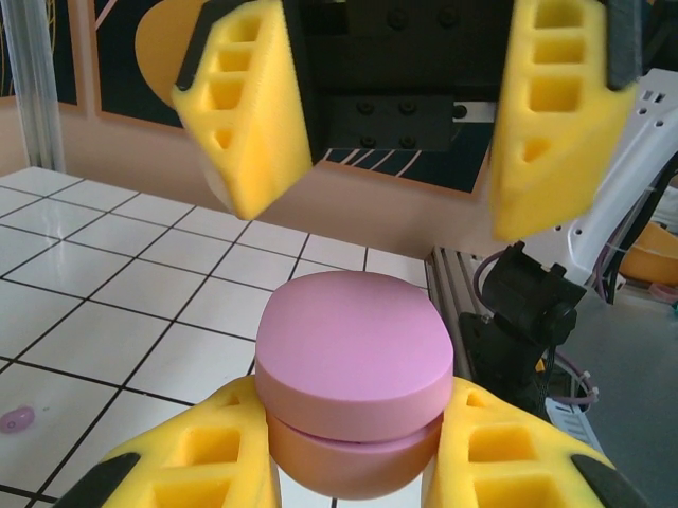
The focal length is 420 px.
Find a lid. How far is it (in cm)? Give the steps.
Position in the image: (354, 344)
Endpoints: (256, 353), (452, 360)
Size in pixels = √((452 - 256)² + (360 - 353)²) = 196 px
True size ≈ 3.6 cm
Depth = focal length × true size / size in pixels = 420 × 3.6 / 196 = 7.7 cm
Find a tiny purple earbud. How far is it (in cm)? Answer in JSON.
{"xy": [17, 420], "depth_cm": 31.3}
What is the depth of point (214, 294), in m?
0.510
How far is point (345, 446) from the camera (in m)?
0.071
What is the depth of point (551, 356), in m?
0.467
